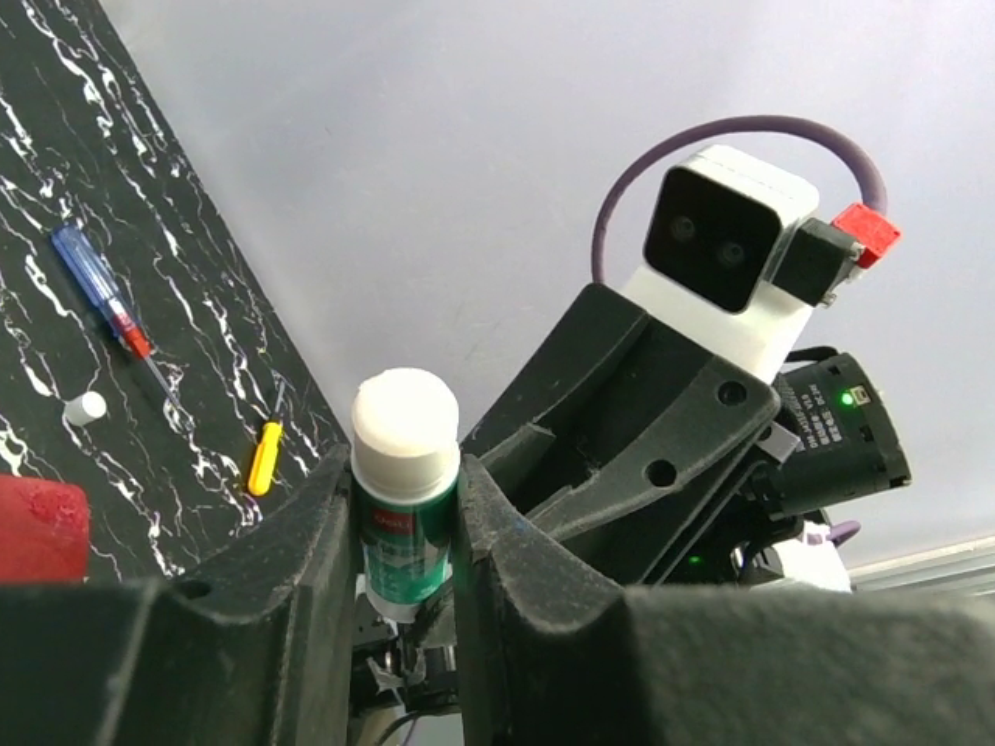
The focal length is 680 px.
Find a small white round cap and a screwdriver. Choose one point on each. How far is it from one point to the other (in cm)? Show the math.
Small white round cap: pixel (406, 407), depth ≈ 10.8 cm
Screwdriver: pixel (269, 443), depth ≈ 67.2 cm
Gap across the image ≈ 15.6 cm
Depth gap = 67.2 − 10.8 = 56.4 cm
Distance = √(gap across the image² + depth gap²) = √(15.6² + 56.4²) = 58.5 cm
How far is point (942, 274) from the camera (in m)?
0.64
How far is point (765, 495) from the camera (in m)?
0.26
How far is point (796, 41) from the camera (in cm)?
59.3
